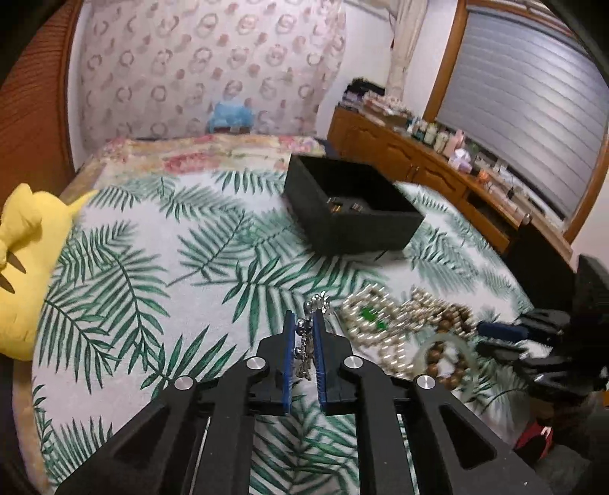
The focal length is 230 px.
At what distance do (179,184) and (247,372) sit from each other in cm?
28.2

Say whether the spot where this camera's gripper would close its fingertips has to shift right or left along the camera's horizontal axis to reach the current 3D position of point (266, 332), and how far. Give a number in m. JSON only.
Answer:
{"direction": "left", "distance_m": 0.028}

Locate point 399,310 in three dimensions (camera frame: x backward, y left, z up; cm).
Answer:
(-20.8, -9.1, -4.9)

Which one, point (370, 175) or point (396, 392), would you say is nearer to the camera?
point (396, 392)

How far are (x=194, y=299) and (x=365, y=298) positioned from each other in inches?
5.68

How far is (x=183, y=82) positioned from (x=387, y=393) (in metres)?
2.106

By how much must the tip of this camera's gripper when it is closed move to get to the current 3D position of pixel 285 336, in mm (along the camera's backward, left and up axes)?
(33, 8, 2)

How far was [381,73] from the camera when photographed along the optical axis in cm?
171.1

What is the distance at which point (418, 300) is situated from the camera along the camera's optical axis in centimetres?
22.4

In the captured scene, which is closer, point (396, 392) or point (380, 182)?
point (396, 392)

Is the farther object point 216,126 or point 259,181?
point 216,126

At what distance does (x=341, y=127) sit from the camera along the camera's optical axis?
1936mm

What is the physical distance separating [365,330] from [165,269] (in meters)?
0.178

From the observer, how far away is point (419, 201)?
0.409 m

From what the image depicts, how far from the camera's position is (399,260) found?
0.265 meters

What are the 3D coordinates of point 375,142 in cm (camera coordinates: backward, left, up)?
(-161.5, -55.4, 91.8)

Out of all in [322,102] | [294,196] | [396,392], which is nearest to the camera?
[396,392]

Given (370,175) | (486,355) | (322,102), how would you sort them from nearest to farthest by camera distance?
(486,355) → (370,175) → (322,102)

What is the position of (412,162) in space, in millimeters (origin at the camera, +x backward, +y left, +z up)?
(-1353, -722, 648)

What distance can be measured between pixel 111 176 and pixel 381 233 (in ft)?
3.411

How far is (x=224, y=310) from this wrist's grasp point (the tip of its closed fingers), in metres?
0.072

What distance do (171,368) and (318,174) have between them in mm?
275

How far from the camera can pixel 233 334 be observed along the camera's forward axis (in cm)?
15.8

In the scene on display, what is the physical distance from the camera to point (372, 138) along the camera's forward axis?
163.3 centimetres

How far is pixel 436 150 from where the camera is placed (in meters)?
1.406

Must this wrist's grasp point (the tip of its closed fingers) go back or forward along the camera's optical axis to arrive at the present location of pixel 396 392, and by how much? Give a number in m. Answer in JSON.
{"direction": "back", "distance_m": 0.063}

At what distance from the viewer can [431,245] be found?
31.1cm
